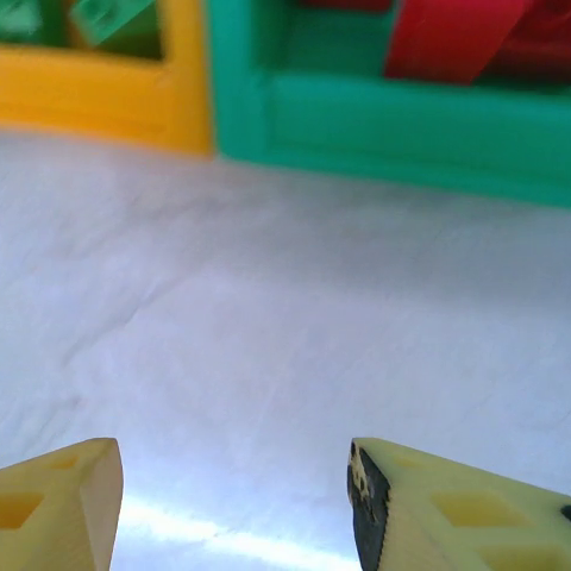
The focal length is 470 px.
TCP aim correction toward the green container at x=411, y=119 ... Right: 0.046 m, up: 0.058 m.
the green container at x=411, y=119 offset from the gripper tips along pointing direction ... 0.060 m.
